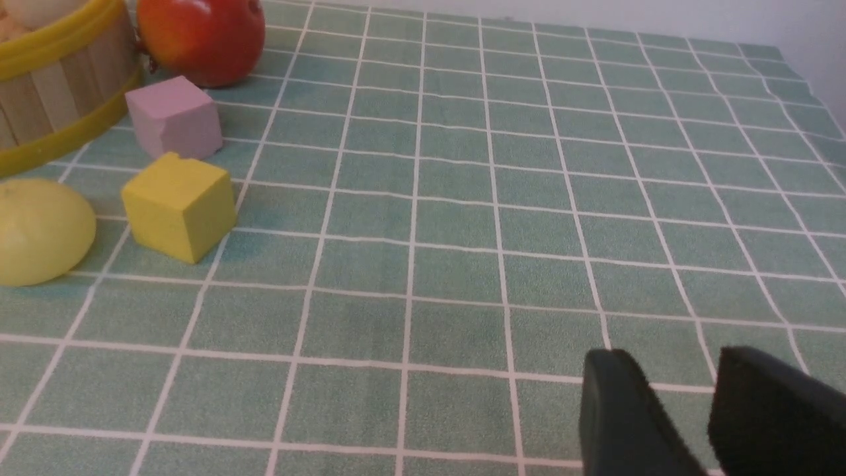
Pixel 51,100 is 3 centimeters above the table.
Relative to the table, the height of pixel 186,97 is 3 centimeters.
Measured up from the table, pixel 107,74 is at 3 centimeters.
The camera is 22 centimeters above the table.
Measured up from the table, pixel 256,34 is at 4 centimeters.
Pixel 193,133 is 2 centimeters above the table.
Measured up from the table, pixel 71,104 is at 3 centimeters.
